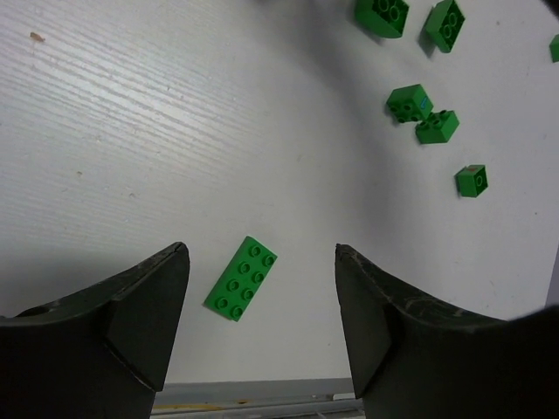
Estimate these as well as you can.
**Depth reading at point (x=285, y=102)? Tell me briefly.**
Point (x=285, y=102) is at a depth of 29 centimeters.

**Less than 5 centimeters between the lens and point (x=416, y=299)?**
no

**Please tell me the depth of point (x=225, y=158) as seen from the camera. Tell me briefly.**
The range from the camera to point (x=225, y=158) is 27 centimeters.

